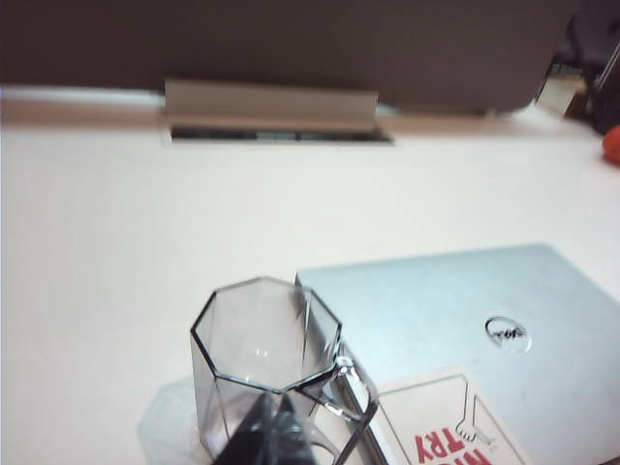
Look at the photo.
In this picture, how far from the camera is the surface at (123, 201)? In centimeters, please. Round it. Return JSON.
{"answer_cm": 48}
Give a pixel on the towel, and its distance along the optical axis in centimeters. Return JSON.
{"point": null, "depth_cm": null}
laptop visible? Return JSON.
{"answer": true}
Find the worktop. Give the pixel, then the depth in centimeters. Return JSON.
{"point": [96, 243], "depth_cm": 42}
